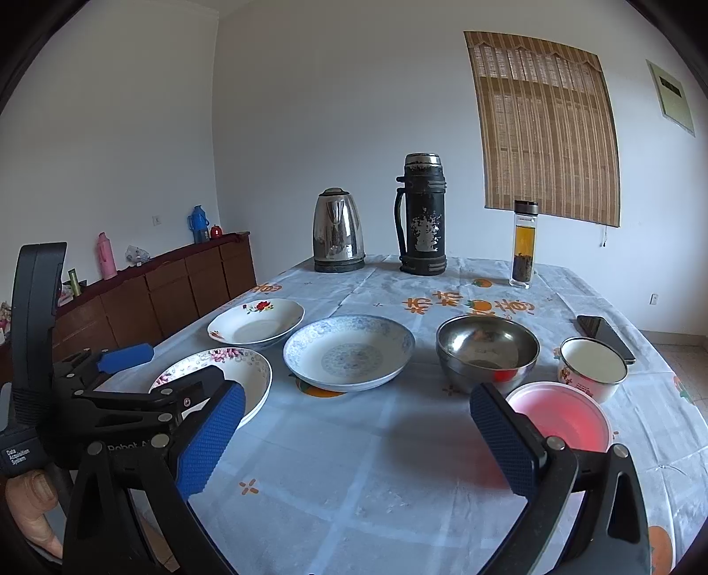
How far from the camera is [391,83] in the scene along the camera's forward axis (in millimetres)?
1444

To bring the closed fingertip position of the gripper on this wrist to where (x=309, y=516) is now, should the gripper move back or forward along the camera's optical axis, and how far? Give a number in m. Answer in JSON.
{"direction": "forward", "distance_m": 0.030}

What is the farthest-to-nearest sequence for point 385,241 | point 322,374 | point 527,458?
point 385,241 → point 322,374 → point 527,458

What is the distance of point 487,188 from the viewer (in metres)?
1.575

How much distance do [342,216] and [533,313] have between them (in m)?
0.533

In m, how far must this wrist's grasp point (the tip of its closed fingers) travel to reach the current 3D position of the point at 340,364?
0.220

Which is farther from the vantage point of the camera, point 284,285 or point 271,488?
point 284,285

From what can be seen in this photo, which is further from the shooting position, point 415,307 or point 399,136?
point 399,136

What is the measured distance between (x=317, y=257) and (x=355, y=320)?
0.413 meters

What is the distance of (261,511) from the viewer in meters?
0.160

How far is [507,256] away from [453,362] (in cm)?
173.3

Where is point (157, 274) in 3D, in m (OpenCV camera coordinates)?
(-1.412, -0.220, 1.551)

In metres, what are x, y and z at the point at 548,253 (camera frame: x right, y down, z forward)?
(1.333, -0.360, 1.528)

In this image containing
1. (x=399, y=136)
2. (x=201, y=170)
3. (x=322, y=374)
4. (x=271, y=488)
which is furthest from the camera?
(x=201, y=170)

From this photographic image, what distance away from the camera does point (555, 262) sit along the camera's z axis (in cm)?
152.3

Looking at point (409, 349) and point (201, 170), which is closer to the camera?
point (409, 349)

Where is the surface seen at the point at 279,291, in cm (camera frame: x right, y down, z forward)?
(-18.4, -3.4, 64.0)

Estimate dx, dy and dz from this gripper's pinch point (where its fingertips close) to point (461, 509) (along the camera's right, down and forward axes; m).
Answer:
(0.079, 0.118, 0.023)

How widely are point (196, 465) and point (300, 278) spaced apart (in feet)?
2.234

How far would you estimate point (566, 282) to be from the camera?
0.582 meters

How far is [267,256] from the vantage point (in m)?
2.350

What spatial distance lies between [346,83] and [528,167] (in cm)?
144.1

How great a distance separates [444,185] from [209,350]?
619 millimetres

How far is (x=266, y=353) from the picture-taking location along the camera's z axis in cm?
38.5

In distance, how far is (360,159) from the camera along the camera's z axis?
5.764ft

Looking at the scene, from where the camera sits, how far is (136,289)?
140.6 cm

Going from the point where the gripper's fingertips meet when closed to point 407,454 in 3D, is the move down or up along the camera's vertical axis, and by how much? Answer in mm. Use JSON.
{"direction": "down", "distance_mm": 95}
